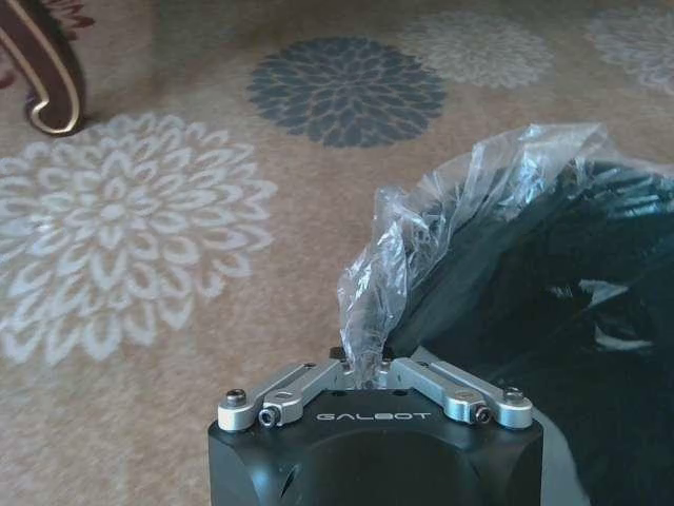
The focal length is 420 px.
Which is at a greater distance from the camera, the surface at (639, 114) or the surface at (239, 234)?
the surface at (639, 114)
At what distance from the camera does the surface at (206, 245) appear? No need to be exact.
55 cm
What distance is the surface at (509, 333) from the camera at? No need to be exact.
22 cm
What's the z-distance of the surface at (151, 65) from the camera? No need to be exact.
79 cm
